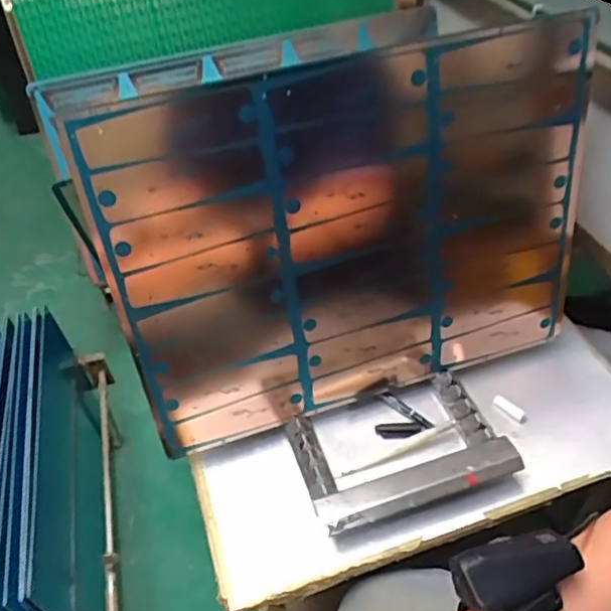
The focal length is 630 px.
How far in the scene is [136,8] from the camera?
80.5cm

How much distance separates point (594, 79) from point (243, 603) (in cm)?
56.4

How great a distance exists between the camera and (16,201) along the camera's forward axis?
174.7 cm

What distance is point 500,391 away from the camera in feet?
2.204

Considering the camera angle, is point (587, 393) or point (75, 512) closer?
point (587, 393)

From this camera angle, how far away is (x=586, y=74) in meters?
0.582

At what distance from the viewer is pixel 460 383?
2.201ft

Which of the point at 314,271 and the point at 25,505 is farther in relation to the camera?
the point at 25,505

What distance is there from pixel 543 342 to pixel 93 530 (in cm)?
77.3

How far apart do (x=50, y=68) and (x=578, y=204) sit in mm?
647

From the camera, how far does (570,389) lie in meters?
0.677

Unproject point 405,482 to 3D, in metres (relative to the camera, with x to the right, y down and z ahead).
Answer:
(0.092, 0.163, 0.576)

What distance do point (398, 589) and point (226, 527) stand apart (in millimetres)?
165

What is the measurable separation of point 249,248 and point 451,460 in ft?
0.898

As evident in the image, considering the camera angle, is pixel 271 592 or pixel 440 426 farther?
pixel 440 426

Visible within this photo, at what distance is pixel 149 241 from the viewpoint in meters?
0.500

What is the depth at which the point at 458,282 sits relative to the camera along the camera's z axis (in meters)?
0.630

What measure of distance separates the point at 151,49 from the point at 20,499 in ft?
1.999

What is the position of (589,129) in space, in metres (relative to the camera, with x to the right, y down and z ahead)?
(0.265, -0.164, 0.584)

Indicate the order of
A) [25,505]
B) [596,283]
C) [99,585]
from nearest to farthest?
[25,505] → [99,585] → [596,283]

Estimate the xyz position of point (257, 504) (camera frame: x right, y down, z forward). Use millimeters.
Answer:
(-47, 196, 613)

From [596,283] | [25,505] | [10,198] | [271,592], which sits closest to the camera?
[271,592]

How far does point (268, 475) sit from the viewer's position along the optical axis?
0.638 m
